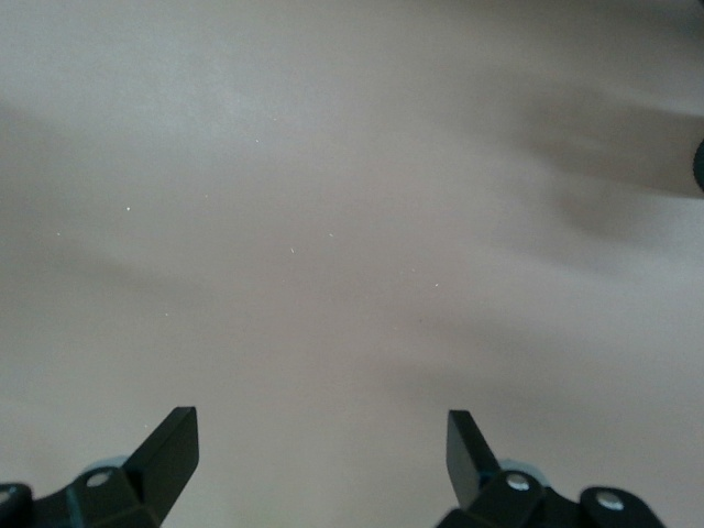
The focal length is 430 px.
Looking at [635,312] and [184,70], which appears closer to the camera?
[184,70]

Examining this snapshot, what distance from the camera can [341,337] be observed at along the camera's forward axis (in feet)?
1.874

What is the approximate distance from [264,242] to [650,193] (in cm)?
48.9

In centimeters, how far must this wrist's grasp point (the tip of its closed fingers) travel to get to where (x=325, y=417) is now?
45.8

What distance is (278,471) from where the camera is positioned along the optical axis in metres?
0.613

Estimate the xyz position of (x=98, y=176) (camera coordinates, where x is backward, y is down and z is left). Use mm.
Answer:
(-540, -114, 328)

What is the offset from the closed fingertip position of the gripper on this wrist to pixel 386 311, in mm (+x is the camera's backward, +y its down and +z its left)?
(-399, 1, -53)

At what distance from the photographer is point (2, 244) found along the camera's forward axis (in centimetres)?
56.0

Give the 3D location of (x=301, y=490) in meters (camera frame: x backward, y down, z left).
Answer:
(-0.617, 0.328, 0.077)

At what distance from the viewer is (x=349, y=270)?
1.817ft

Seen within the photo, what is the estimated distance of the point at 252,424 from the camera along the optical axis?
0.600 metres

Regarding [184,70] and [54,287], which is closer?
[184,70]

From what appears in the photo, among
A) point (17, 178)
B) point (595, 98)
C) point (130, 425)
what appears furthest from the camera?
point (130, 425)

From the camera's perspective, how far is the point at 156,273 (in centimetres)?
56.2

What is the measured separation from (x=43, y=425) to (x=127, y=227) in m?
0.325

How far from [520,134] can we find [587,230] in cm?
14.9

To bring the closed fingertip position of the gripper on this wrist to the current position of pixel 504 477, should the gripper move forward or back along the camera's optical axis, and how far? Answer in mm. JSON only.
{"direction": "back", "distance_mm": 57}

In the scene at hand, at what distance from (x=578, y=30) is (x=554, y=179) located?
17.2 centimetres

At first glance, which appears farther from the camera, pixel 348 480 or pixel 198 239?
pixel 348 480

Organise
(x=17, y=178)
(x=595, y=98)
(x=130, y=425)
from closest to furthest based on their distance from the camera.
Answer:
(x=595, y=98)
(x=17, y=178)
(x=130, y=425)

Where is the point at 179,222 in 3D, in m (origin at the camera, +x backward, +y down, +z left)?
(-0.548, -0.056, 0.226)

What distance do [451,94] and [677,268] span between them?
36.6 cm

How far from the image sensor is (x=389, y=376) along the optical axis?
580mm

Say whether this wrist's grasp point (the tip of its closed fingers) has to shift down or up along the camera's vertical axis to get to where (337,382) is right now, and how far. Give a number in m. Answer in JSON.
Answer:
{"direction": "down", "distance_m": 0.100}

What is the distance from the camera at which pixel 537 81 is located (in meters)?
0.504

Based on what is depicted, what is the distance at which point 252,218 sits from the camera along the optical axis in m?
0.544

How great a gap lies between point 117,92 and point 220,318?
31.0 cm
